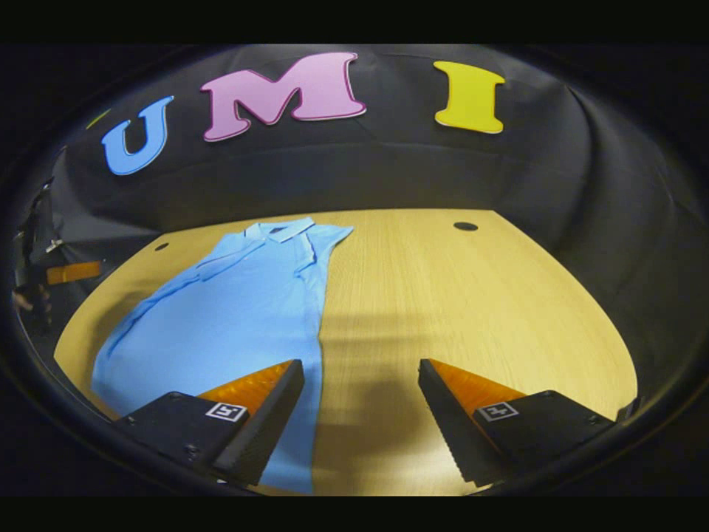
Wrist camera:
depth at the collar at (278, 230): 54.0 centimetres
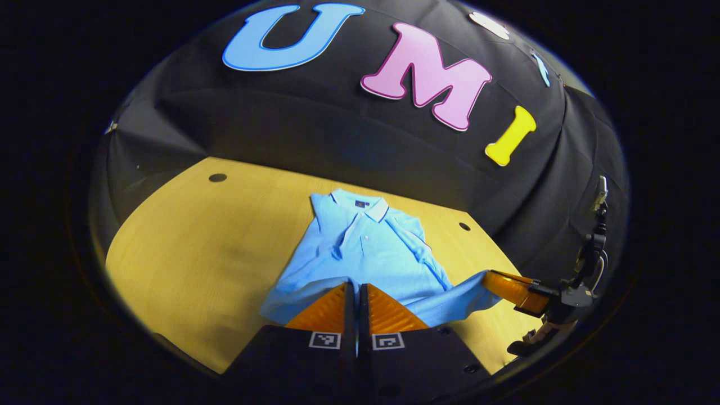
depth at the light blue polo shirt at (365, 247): 34.7 centimetres
